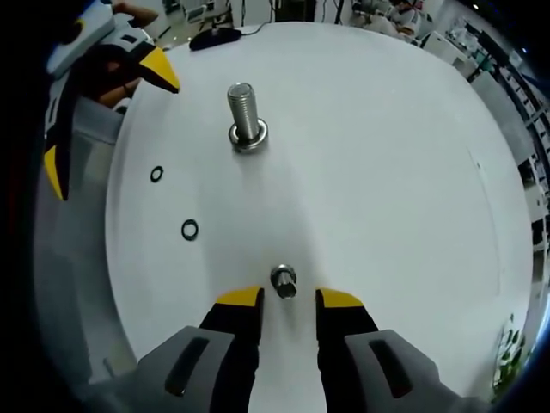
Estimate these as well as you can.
how far away is the spot at pixel (x=183, y=121) from the camera in this shot
Give it in centimeters. -> 17.7 centimeters
how far away is the spot at pixel (x=387, y=99) from the camera in this shot
Give it in centimeters. -> 19.2 centimeters
how far away is the spot at pixel (x=245, y=121) from the camera in this shot
Give it in centimeters. -> 12.8 centimeters
how far away is the spot at pixel (x=336, y=295) from the camera in this shot
Give it in centimeters. -> 8.7 centimeters
how far away is the spot at pixel (x=129, y=252) from the camera in this shot
Give it in centimeters. -> 13.9 centimeters
how far away is the spot at pixel (x=406, y=320) from the camera in this shot
Give it in centimeters. -> 12.5 centimeters
